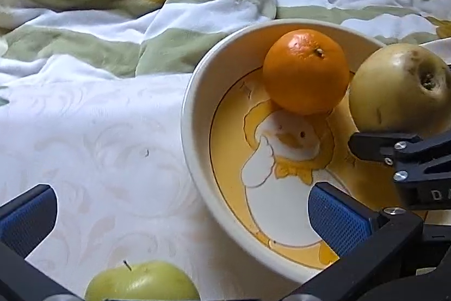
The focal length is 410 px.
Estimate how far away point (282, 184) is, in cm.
23.6
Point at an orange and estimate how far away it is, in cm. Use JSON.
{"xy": [307, 75], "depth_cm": 23.9}
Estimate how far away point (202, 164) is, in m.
0.21
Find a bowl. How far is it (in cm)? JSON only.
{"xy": [252, 186], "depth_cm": 23.3}
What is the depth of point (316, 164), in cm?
24.6
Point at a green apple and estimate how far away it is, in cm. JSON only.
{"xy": [153, 279], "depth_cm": 15.8}
